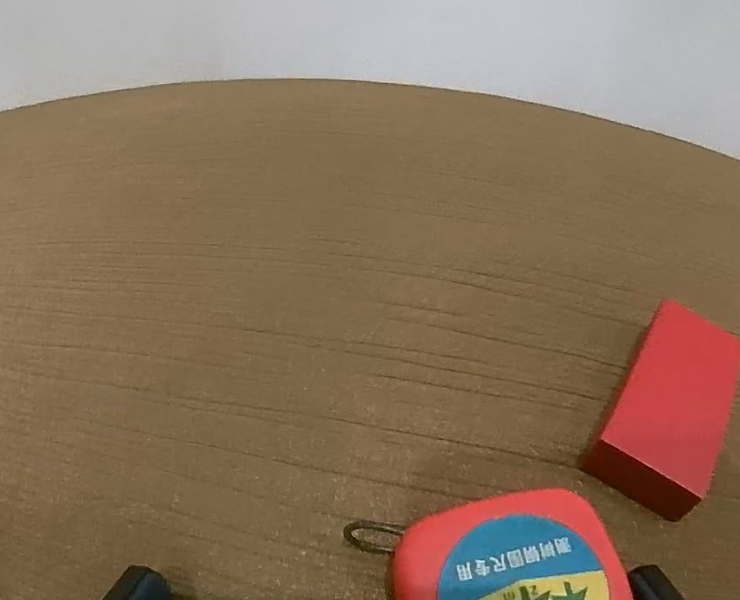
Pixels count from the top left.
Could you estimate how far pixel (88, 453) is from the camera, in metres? 0.116 metres
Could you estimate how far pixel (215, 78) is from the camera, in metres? 0.307 metres
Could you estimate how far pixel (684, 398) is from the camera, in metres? 0.112 metres
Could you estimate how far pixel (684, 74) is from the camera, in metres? 0.239 metres
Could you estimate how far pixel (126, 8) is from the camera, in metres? 0.284 metres
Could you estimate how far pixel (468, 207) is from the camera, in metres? 0.196 metres
